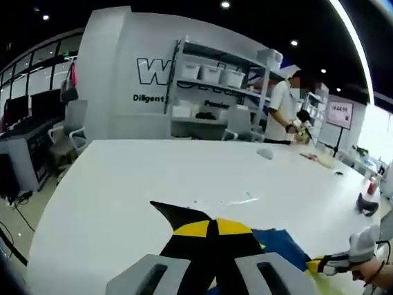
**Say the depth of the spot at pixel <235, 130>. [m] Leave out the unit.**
2.219

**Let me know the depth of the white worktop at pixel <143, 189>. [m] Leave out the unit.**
0.441

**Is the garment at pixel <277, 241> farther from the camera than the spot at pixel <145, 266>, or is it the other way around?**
garment at pixel <277, 241>

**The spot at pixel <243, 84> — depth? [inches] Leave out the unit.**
109.9

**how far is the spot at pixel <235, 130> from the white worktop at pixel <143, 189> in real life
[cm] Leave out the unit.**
198.4

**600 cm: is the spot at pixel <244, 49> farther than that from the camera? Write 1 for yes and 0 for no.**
0

